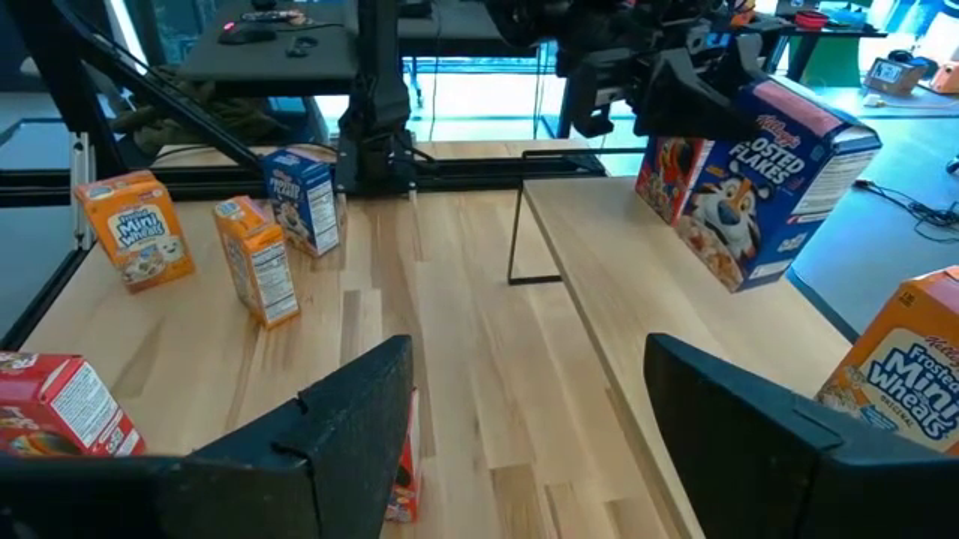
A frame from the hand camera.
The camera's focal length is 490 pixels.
longest dimension the orange box at (128, 204)
1. 20.4 cm
2. 13.1 cm
3. 31.8 cm
Answer: 2
Give me the longest visible dimension of the blue cereal box at (297, 174).
1. 12.8 cm
2. 7.7 cm
3. 21.2 cm
Answer: 1
Depth estimate for the blue cereal box at (297, 174), please.
1. 123.4 cm
2. 56.3 cm
3. 83.4 cm
4. 182.6 cm
Answer: 2
